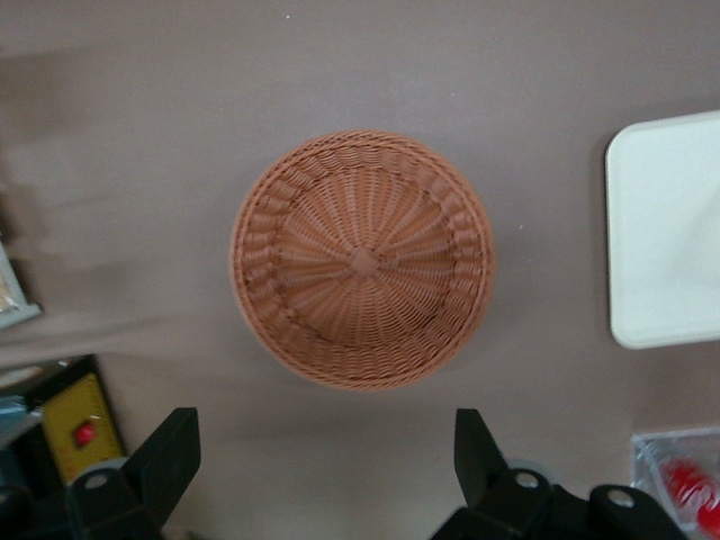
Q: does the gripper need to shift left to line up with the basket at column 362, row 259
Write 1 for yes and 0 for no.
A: 0
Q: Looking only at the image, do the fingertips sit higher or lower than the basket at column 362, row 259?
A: lower
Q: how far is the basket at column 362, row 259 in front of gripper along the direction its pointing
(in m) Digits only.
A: 0.368
